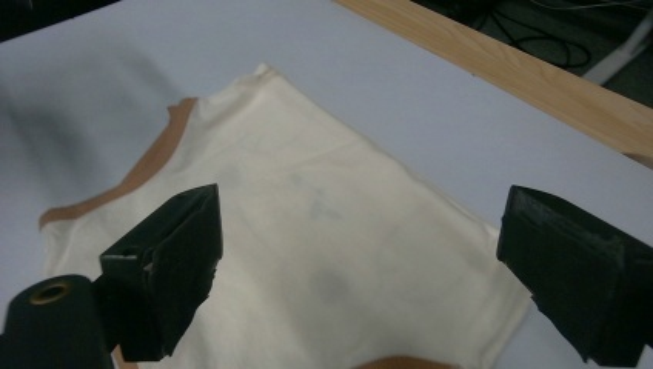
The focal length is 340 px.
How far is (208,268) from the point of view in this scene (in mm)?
83

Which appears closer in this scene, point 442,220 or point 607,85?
point 442,220

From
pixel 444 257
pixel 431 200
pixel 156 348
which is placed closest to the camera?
pixel 156 348

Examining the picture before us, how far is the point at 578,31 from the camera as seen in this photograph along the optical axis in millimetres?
1392

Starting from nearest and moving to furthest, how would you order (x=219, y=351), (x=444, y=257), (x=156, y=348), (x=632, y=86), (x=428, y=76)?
1. (x=156, y=348)
2. (x=219, y=351)
3. (x=444, y=257)
4. (x=428, y=76)
5. (x=632, y=86)

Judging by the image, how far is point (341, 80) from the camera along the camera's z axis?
12.23 inches

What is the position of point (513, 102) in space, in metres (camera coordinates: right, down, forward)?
(0.161, -0.070, 0.285)

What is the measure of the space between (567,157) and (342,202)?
0.565ft

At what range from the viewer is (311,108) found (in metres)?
0.290

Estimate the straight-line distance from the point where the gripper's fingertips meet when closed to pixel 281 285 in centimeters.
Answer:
11.0

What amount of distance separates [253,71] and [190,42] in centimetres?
9.5

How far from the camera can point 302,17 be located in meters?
0.380

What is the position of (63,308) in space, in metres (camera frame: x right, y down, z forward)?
(-0.044, 0.021, 0.055)

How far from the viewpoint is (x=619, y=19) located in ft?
4.653

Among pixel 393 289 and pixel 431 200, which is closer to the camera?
pixel 393 289

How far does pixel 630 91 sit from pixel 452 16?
0.718m

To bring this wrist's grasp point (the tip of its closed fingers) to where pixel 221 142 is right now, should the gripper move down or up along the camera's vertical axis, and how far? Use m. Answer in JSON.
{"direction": "up", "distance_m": 0.040}

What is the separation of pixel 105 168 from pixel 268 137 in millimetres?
130

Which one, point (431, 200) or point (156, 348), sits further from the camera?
point (431, 200)

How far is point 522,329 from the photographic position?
0.181m

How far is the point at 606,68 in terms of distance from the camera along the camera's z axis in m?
1.215

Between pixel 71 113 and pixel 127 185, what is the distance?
4.70 inches

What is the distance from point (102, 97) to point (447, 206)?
1.054 feet

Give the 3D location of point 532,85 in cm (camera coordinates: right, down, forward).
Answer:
(20.4, -9.8, 32.9)

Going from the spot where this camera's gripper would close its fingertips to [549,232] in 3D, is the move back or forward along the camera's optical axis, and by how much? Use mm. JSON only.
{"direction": "back", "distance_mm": 37}

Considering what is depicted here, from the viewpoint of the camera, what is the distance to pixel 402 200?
231mm

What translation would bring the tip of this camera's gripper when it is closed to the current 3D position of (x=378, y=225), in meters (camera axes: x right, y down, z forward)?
(0.025, 0.021, 0.109)
